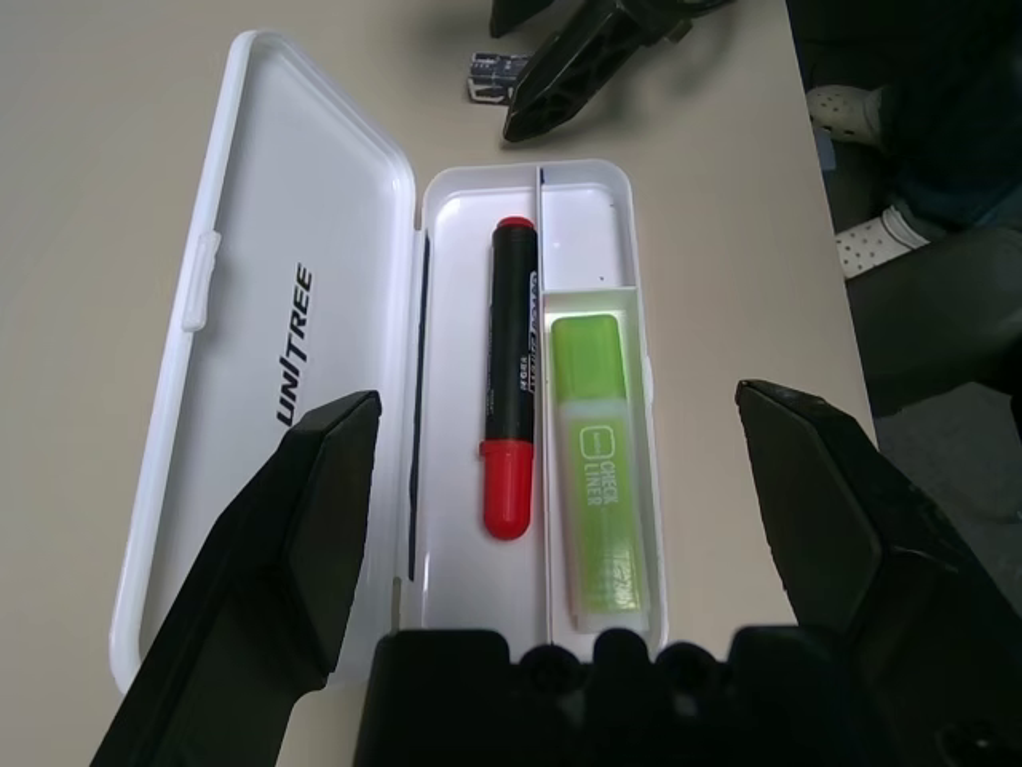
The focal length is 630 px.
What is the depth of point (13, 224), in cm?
29.2
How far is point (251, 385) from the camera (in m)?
0.179
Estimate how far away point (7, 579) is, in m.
0.232
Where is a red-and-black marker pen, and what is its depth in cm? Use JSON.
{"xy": [505, 448], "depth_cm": 21.8}
